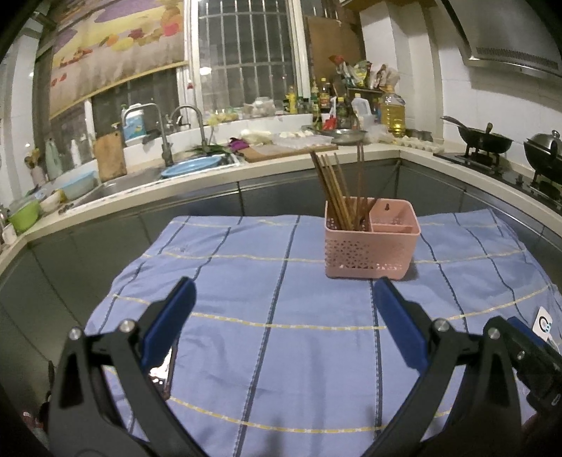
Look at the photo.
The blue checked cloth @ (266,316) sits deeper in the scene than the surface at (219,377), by 8.7 cm.
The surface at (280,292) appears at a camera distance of 36.1 cm.
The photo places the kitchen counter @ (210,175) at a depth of 68.1 cm.
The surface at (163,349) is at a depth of 7.3 cm.
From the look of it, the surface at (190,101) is 99.8 cm from the camera.
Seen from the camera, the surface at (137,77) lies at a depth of 81.1 cm.
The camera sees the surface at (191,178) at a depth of 67.0 cm.
